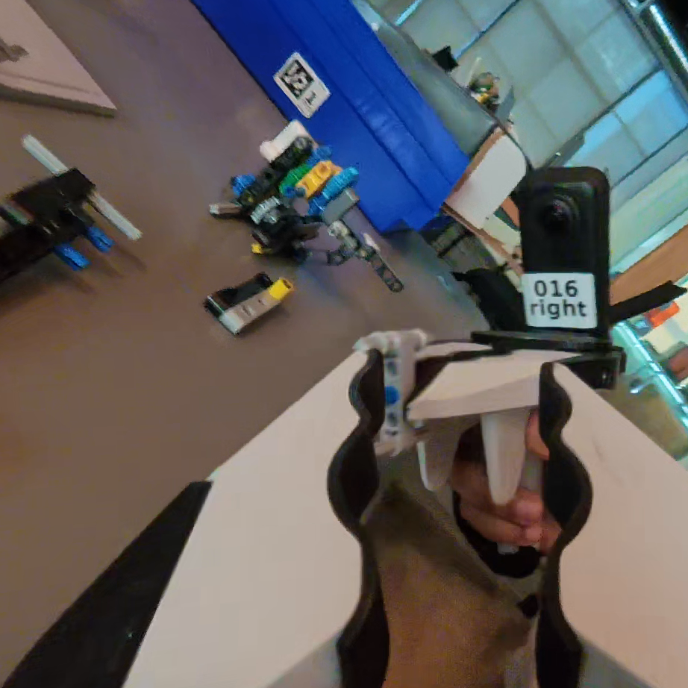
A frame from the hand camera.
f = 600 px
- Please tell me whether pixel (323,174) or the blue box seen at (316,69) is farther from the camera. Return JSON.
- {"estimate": "blue box seen at (316,69)"}
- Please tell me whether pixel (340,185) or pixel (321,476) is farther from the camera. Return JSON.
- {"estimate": "pixel (340,185)"}
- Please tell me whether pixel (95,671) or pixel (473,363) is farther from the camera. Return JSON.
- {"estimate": "pixel (473,363)"}
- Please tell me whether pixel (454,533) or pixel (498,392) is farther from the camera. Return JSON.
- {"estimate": "pixel (454,533)"}
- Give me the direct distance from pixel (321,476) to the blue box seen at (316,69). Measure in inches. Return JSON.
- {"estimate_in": 20.1}
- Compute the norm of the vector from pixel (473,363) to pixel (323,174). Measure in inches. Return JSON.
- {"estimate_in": 6.0}
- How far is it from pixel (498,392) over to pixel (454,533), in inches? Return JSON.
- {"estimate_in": 4.8}
